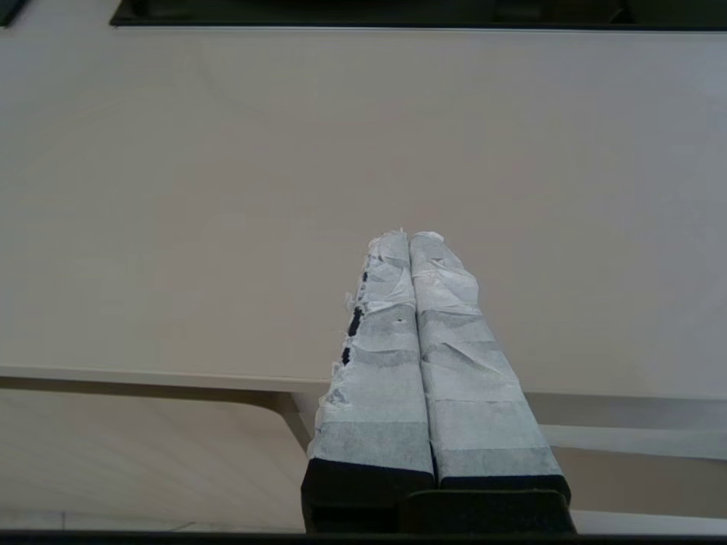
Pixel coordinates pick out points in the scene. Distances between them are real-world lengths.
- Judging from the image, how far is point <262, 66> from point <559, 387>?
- 29.4 centimetres
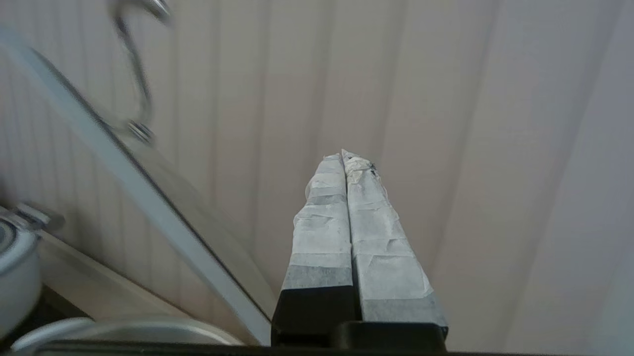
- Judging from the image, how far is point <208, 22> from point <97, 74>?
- 25.5 centimetres
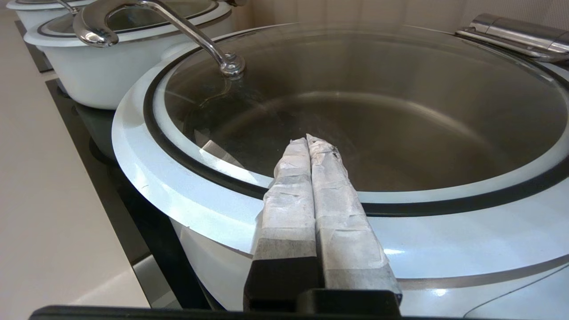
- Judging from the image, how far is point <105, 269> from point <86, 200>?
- 10.2 centimetres
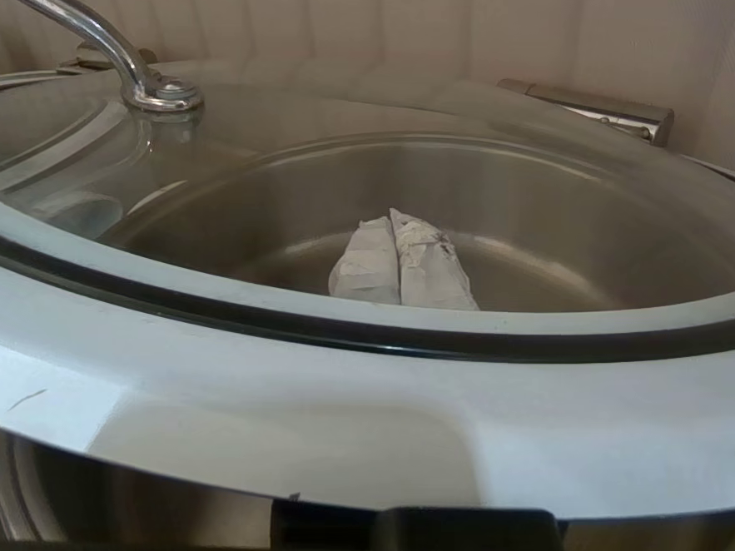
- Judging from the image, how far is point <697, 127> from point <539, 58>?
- 10.8 centimetres
